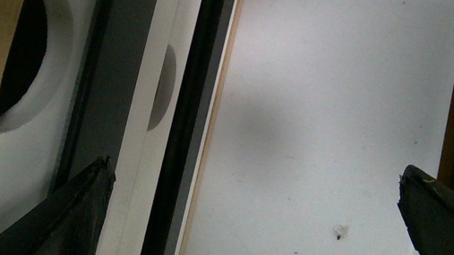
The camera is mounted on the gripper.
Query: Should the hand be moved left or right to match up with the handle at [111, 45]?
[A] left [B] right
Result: A
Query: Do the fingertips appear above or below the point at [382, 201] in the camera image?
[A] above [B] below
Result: A
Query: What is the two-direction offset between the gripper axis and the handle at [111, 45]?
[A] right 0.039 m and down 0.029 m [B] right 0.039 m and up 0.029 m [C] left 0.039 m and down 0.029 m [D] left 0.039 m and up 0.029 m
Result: D
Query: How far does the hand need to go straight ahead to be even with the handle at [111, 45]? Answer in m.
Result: 0.016 m.
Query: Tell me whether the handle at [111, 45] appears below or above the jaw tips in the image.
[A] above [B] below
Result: A
